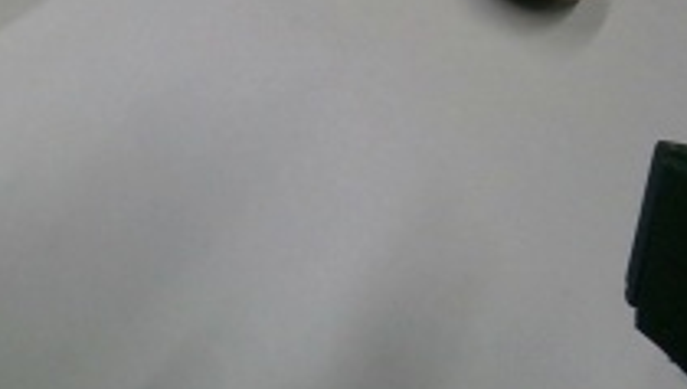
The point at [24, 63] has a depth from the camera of 0.176 meters.
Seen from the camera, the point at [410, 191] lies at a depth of 0.180 meters.
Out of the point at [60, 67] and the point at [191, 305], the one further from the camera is the point at [60, 67].
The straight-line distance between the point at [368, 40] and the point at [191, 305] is 0.099 meters.
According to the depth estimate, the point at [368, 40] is 0.209 meters from the camera.
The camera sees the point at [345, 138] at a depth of 0.185 meters.
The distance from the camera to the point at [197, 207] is 0.163 meters.
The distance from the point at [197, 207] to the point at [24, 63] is 0.065 meters.
